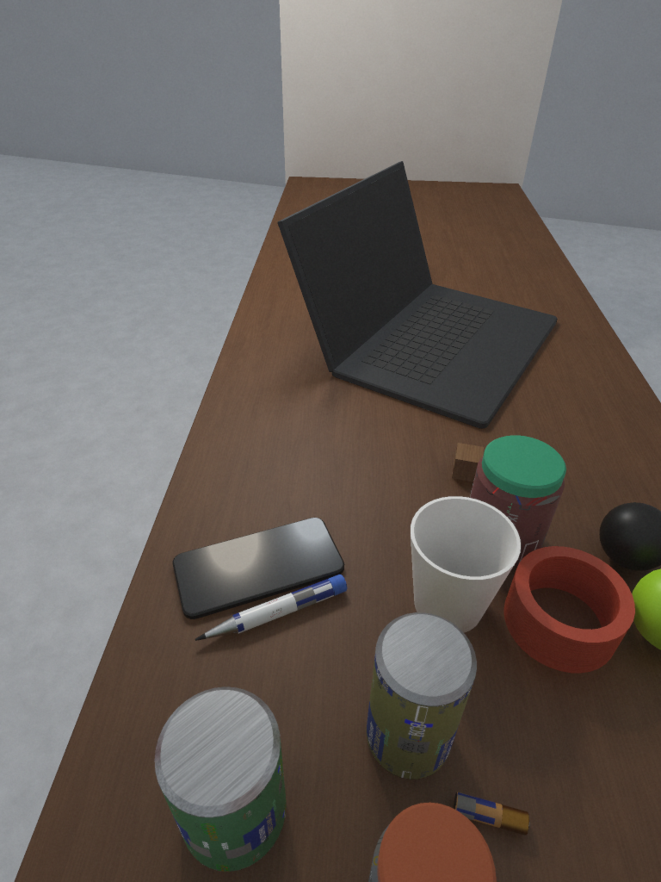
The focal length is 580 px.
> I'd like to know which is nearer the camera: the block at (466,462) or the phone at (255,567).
The phone
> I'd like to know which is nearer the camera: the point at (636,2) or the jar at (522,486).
The jar at (522,486)
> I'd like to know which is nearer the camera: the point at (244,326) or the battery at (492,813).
The battery at (492,813)
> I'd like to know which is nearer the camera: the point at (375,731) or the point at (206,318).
The point at (375,731)
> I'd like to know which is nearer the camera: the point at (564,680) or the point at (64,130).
The point at (564,680)
